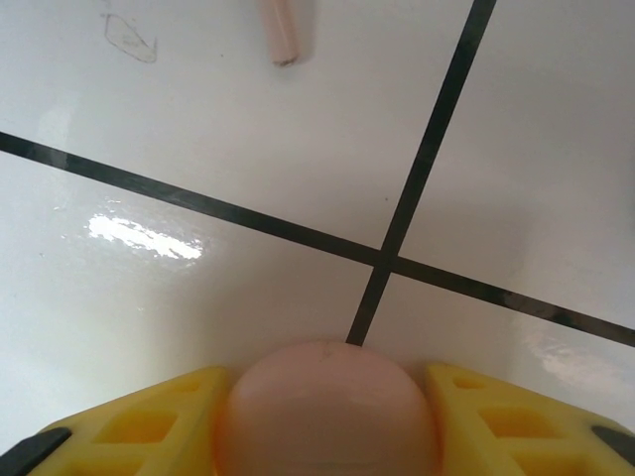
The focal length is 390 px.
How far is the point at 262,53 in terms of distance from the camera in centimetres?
7.5

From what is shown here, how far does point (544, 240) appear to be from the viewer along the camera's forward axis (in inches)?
3.28

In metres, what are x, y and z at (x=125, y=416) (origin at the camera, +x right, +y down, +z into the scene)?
(-0.035, 0.032, 0.070)

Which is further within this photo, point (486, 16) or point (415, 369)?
point (415, 369)

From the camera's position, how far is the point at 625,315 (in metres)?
0.088

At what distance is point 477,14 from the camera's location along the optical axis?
0.236 feet

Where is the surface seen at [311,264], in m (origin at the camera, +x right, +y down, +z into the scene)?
(-0.001, 0.005, 0.087)

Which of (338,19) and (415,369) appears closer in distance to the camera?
(338,19)

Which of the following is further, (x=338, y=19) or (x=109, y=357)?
(x=109, y=357)

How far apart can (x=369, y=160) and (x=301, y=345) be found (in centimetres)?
4.3

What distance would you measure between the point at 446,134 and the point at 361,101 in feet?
0.060

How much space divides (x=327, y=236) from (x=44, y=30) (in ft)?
0.225

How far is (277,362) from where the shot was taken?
83mm

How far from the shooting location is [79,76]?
3.05 inches

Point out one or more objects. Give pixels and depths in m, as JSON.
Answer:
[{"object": "rounded pink case", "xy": [327, 426], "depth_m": 0.074}]

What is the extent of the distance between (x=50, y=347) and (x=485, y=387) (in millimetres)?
101

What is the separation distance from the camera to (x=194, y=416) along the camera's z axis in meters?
0.068

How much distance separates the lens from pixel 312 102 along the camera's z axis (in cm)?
7.7
